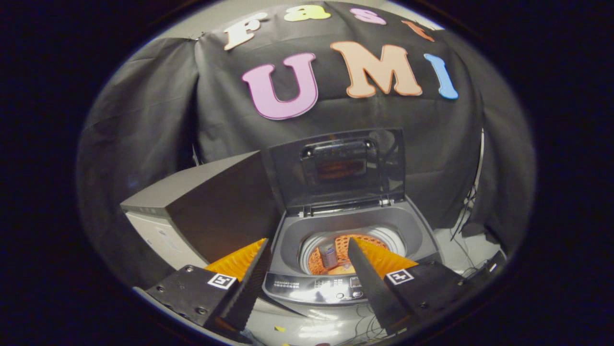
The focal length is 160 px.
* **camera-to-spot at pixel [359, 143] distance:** 353 mm
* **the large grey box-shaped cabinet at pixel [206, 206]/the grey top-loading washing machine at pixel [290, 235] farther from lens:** The grey top-loading washing machine
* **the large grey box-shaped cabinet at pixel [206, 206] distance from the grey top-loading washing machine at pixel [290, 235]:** 254 mm
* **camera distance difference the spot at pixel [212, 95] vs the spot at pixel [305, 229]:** 95 mm
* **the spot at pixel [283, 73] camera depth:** 451 mm
